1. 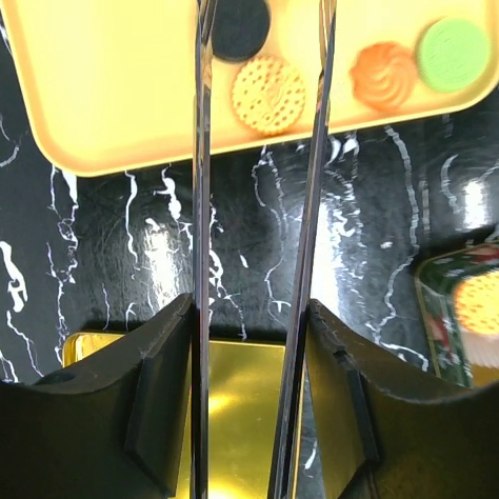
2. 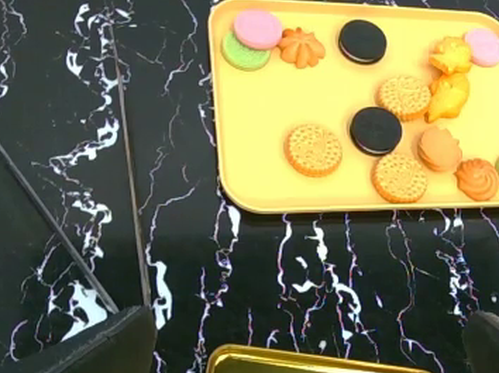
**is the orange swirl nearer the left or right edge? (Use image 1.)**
Right.

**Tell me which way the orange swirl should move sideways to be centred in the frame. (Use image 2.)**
Left.

